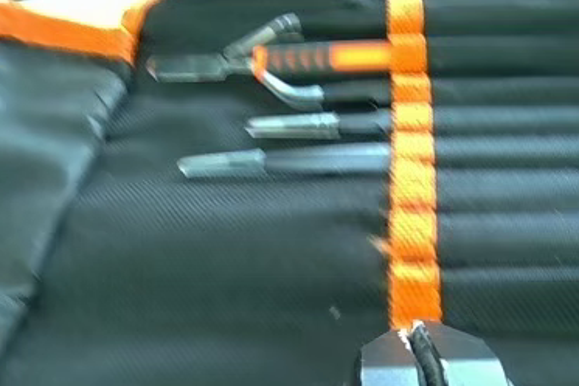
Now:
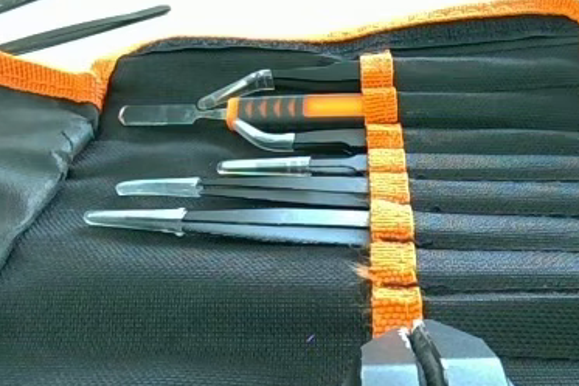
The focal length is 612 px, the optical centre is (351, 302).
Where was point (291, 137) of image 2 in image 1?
[318, 92]
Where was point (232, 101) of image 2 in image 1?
[259, 51]
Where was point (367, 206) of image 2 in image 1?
[389, 171]
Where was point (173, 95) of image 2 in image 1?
[199, 43]
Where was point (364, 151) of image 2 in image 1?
[389, 106]
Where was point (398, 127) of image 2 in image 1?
[425, 79]
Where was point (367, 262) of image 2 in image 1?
[386, 235]
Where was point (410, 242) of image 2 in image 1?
[431, 211]
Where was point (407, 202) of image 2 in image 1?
[431, 163]
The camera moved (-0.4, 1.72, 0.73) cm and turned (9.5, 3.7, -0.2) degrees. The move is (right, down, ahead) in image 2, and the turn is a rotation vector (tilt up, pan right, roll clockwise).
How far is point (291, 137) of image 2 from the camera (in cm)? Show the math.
Match in image 1: (318, 92)
Lens distortion: small
Corrected for the turn = (318, 92) rotated by (-9.5, -3.7, 0.2) degrees = (281, 199)
Shift in y = 199 − 137 = 62 px
Pixels from centre = 199 − 302 = -103 px
Depth = (focal length × move down − pixels from centre × move ahead) / shift = (612 × 1.72 − (-103) × 0.73) / 62 = (1052.64 − (-75.19)) / 62 = 1127.83 / 62 = 18.2 cm
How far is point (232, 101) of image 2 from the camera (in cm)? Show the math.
Match in image 1: (259, 51)
Lens distortion: small
Corrected for the turn = (259, 51) rotated by (-9.5, -3.7, 0.2) degrees = (225, 160)
Shift in y = 160 − 101 = 59 px
Pixels from centre = 160 − 302 = -142 px
Depth = (focal length × move down − pixels from centre × move ahead) / shift = (612 × 1.72 − (-142) × 0.73) / 59 = (1052.64 − (-103.66)) / 59 = 1156.3 / 59 = 19.6 cm
